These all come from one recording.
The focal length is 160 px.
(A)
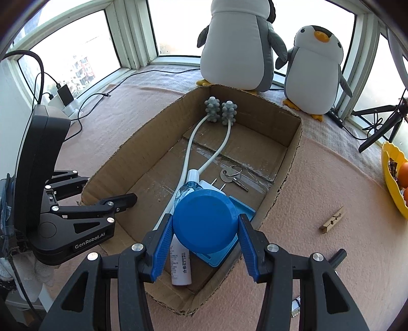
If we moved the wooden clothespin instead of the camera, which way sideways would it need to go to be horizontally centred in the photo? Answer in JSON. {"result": "left"}
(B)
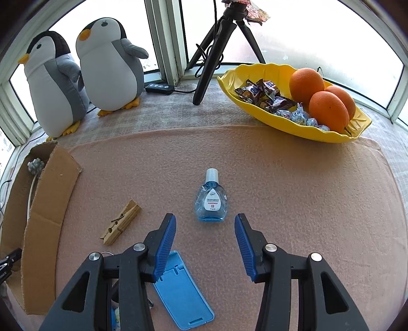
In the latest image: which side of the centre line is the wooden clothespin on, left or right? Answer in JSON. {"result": "left"}
